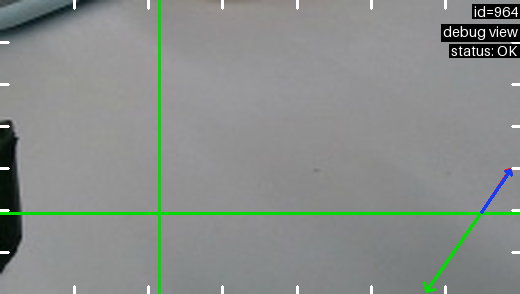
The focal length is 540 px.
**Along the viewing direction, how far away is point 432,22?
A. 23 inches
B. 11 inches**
B. 11 inches

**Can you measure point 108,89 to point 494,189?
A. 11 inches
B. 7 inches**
B. 7 inches

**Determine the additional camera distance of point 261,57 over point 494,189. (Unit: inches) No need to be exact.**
2 inches.

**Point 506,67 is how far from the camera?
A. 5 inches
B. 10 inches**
B. 10 inches

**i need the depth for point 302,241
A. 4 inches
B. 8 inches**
B. 8 inches

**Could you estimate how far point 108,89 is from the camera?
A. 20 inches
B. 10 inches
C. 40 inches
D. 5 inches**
B. 10 inches

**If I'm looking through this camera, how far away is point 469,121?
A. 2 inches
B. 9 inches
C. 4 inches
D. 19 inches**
B. 9 inches

